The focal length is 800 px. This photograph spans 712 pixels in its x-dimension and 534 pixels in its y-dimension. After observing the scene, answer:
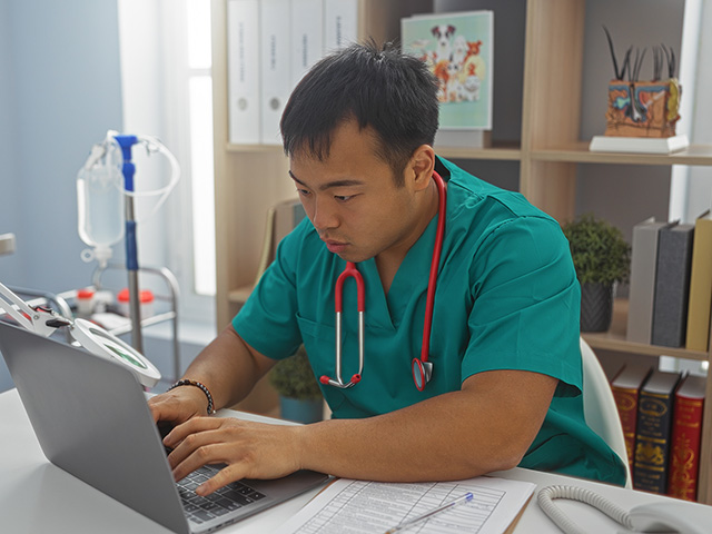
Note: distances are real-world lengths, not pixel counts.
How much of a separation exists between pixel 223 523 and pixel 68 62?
2.38m

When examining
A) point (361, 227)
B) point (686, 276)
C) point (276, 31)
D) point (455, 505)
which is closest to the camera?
point (455, 505)

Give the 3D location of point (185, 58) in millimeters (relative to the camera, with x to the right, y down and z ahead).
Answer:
(-610, -745, 2863)

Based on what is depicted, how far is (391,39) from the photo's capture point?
207cm

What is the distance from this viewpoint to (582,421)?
4.08 ft

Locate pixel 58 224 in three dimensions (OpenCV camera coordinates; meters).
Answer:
(-1.12, -0.16, 3.02)

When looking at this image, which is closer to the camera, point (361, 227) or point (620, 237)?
point (361, 227)

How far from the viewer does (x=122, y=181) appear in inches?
82.3

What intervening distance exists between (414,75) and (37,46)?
2.22 m

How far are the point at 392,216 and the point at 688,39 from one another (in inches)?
48.0

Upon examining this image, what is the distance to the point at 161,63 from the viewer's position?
289 cm

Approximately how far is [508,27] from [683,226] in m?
0.71

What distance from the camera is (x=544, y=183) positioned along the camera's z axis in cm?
195

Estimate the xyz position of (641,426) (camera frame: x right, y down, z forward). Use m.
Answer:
(0.66, 0.37, 1.85)

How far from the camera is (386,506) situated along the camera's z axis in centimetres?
91

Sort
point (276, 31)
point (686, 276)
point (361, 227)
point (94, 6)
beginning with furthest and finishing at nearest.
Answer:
point (94, 6)
point (276, 31)
point (686, 276)
point (361, 227)

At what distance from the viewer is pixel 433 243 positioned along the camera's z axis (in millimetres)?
1249

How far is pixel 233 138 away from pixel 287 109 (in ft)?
3.60

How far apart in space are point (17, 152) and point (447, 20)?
1896 mm

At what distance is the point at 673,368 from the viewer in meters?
2.17

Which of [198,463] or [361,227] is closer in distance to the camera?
[198,463]

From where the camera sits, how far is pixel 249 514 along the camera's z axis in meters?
0.91

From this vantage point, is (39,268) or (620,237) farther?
(39,268)
